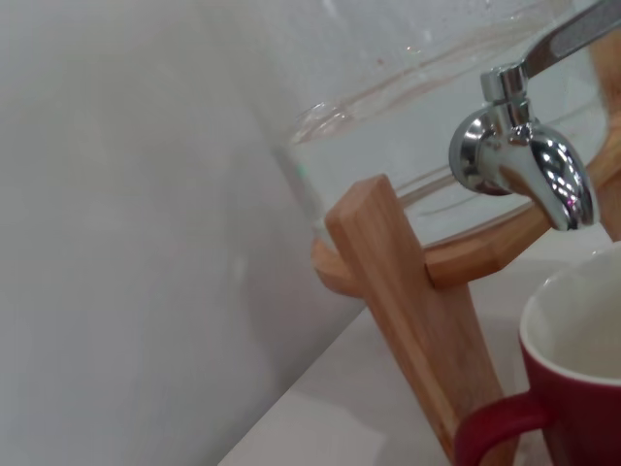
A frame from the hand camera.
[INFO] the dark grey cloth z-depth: can't see any dark grey cloth
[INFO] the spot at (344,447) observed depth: 0.318 metres
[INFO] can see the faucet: 1
